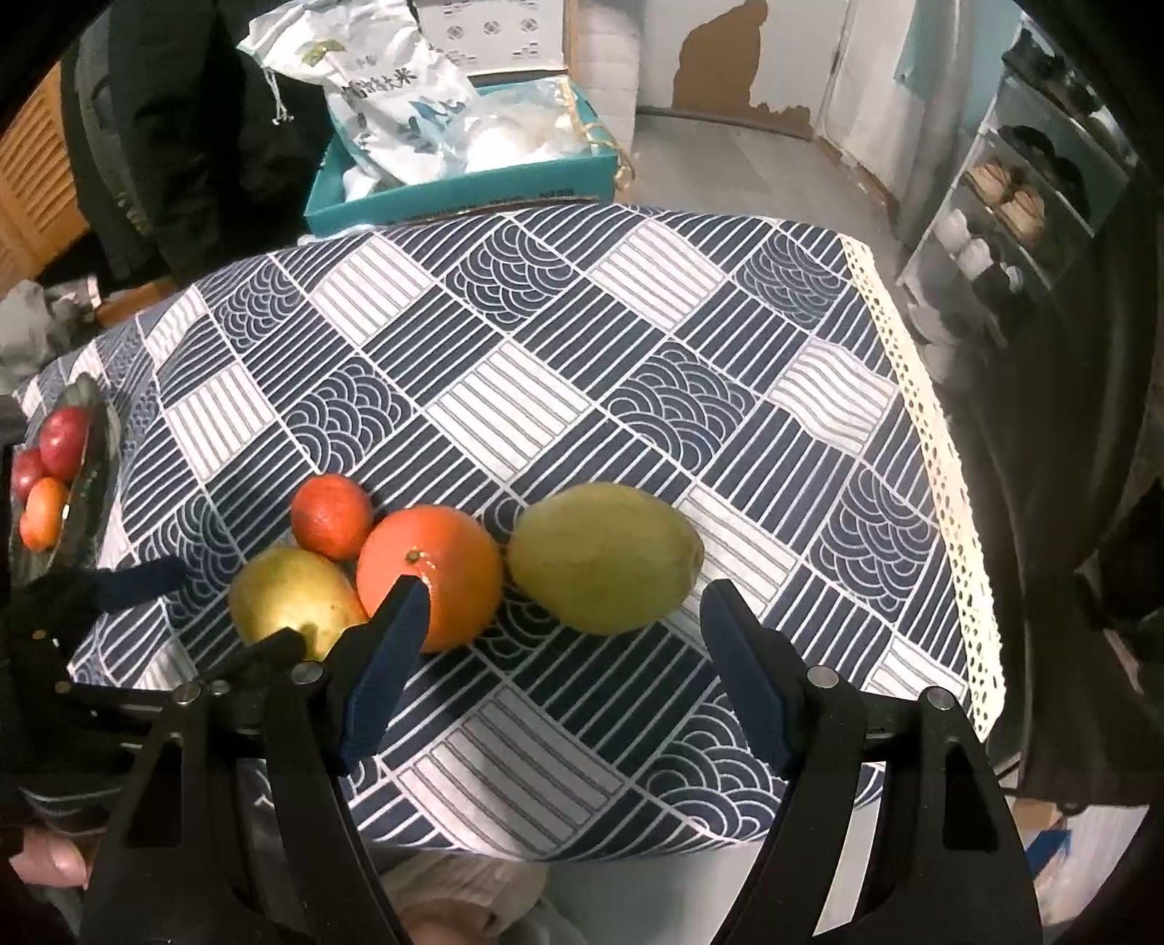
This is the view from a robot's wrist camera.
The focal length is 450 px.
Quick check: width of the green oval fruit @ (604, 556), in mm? 71 millimetres
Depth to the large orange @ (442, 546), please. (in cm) 17.3 centimetres
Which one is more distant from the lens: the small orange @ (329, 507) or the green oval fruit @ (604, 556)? the small orange
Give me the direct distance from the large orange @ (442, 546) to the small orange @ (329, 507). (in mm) 69 millimetres
